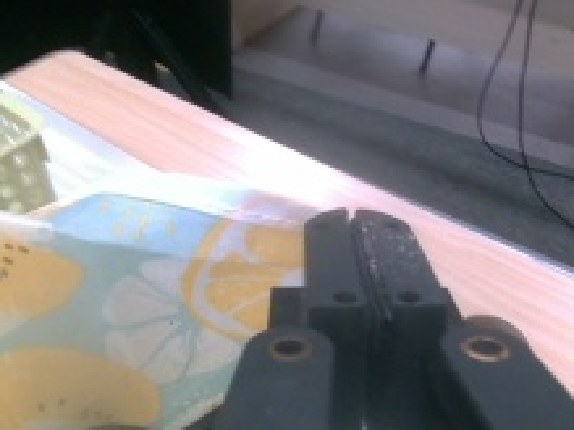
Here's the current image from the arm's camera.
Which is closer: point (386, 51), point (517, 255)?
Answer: point (517, 255)
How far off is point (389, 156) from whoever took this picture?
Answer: 155 cm
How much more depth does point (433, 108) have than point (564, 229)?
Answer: 37 cm
